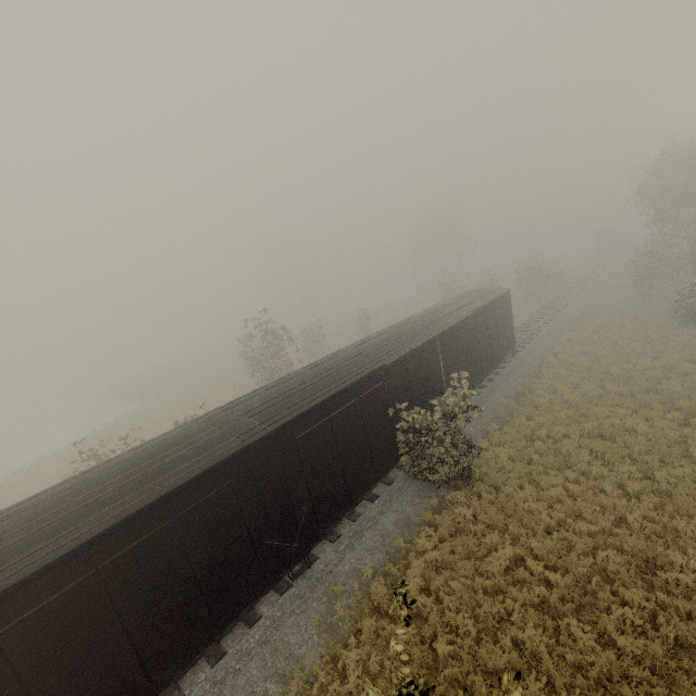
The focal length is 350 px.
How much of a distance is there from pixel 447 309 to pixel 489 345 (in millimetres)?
3294

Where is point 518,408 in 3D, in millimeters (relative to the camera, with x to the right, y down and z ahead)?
(8192, 2905, 16750)

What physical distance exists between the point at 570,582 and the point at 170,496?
9.58 m

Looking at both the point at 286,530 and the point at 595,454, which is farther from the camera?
the point at 595,454

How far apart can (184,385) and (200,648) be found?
3149cm

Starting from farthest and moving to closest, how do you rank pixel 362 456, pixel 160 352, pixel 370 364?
1. pixel 160 352
2. pixel 370 364
3. pixel 362 456

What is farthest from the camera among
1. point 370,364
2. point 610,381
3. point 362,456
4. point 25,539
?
point 610,381

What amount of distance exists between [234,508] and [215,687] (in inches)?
156

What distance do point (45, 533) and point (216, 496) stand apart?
289cm

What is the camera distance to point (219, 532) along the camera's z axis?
25.3ft

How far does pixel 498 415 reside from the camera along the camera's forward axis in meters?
16.9

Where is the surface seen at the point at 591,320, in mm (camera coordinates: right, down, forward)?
(19698, -2247, 28203)

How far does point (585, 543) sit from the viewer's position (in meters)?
9.80

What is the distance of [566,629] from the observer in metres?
7.94

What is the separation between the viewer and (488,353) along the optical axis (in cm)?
1869

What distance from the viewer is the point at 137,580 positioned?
654 cm

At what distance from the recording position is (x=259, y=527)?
8453 millimetres

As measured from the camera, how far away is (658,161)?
27.8 meters

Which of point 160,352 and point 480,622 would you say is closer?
point 480,622

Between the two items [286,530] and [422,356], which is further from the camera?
[422,356]

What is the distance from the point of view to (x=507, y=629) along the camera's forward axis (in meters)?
7.91

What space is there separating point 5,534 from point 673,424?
2015cm
